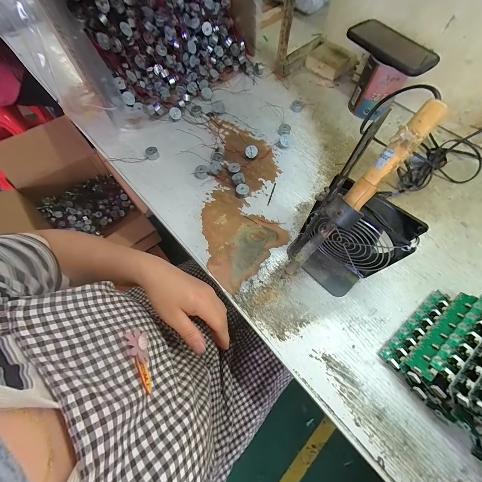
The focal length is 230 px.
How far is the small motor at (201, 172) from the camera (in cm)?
42.6
